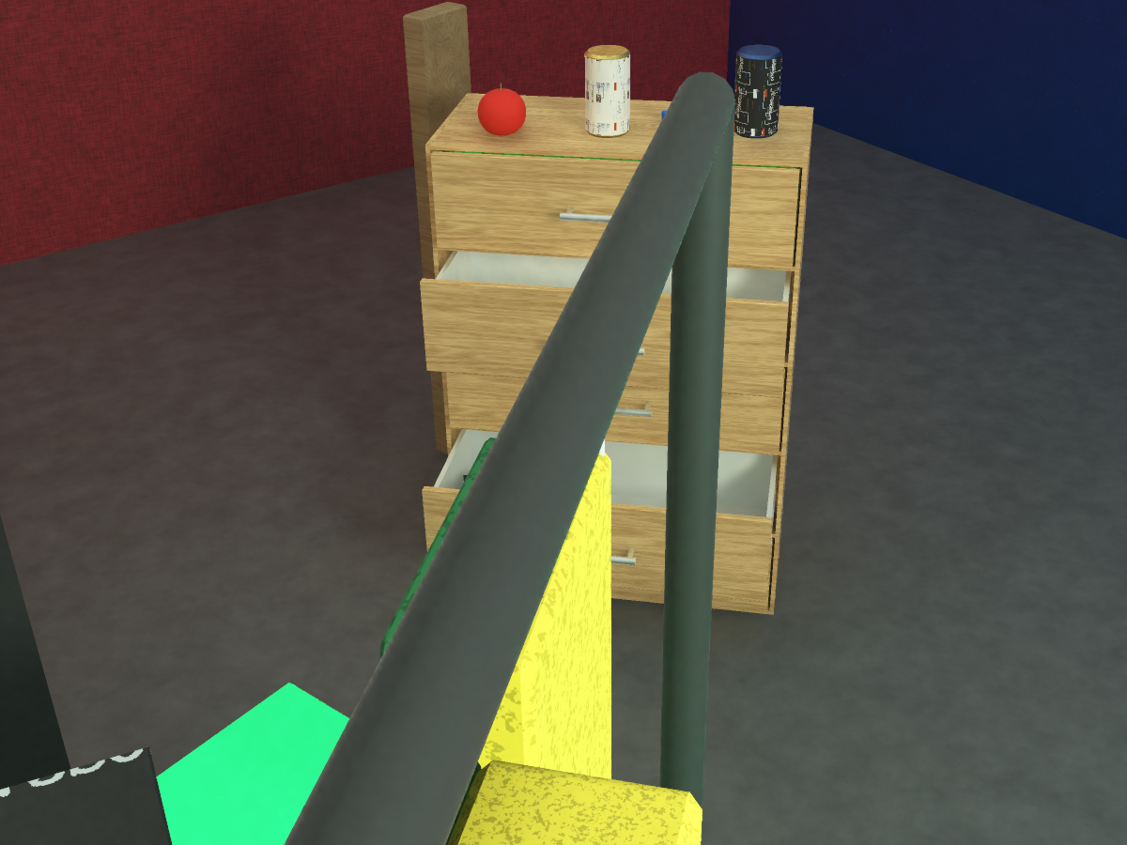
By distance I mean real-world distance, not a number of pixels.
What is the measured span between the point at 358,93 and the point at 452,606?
4017mm

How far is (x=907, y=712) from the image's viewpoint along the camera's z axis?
6.956ft

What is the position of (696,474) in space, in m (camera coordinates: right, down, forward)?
(0.045, 0.018, 0.466)

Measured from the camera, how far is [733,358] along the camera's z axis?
1.972 metres

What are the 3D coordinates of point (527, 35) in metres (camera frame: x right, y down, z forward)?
(-0.113, -1.212, 4.283)

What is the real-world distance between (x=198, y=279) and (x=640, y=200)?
3.391 metres

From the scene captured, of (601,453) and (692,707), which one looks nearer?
(601,453)

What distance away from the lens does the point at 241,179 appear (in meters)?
3.941

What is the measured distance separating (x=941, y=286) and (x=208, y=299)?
1842mm

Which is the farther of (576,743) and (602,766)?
(602,766)

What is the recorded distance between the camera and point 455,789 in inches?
6.67

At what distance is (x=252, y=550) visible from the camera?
2518 mm

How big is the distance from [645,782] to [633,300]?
1815mm

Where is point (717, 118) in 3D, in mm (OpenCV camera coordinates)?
(43, -84, 379)

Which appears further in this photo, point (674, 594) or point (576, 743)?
point (674, 594)

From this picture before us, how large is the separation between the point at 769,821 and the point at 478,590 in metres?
1.848

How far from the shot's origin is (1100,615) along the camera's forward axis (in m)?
2.313

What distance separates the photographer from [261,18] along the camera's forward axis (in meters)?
3.774

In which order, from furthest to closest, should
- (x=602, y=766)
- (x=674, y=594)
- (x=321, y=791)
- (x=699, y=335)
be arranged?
(x=674, y=594), (x=699, y=335), (x=602, y=766), (x=321, y=791)

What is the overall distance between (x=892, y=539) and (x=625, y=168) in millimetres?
950

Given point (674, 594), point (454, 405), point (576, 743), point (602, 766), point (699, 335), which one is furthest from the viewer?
point (454, 405)

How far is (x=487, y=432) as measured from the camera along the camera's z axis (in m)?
2.333

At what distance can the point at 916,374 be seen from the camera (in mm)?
3046
